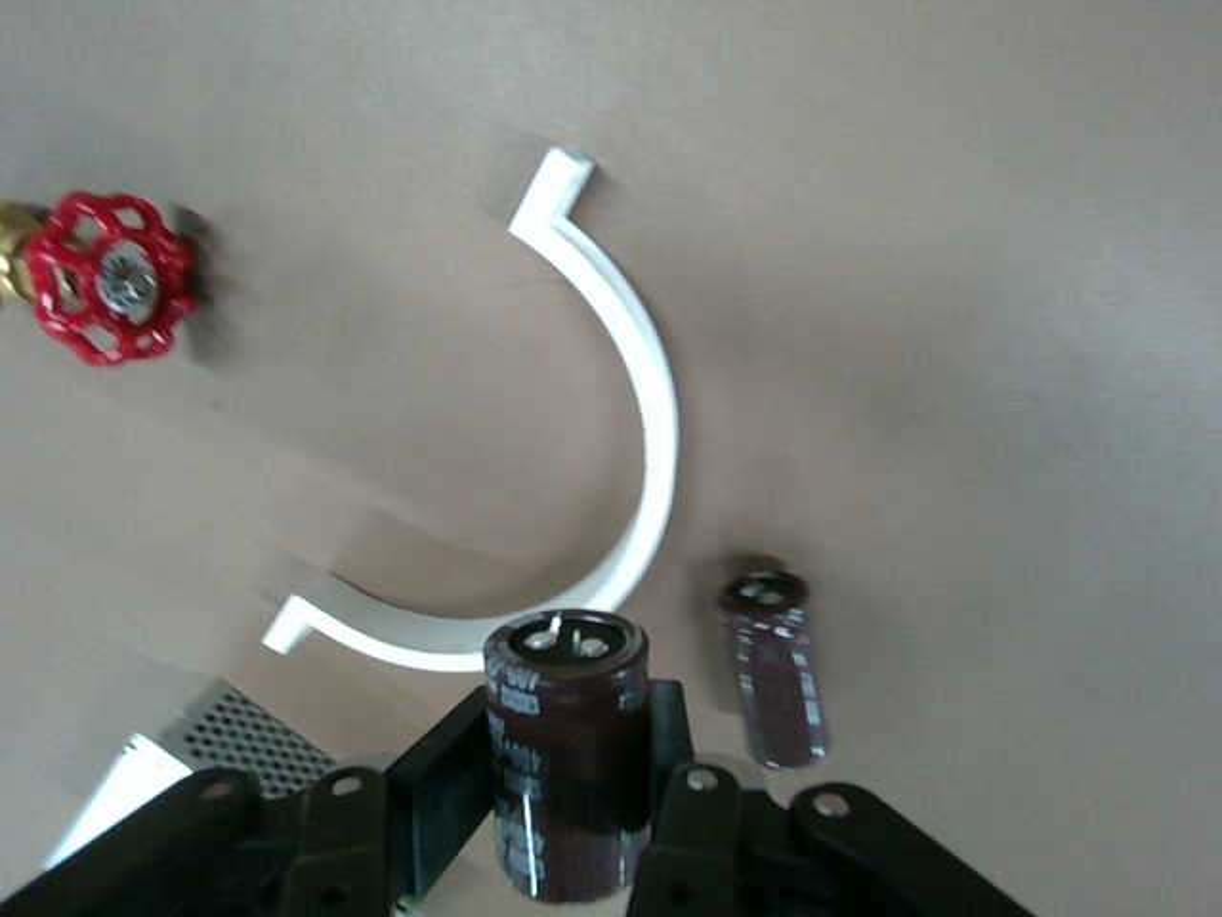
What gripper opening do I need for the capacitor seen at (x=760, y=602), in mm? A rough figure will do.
24 mm.
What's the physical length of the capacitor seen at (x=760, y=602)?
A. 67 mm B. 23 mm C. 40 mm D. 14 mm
A
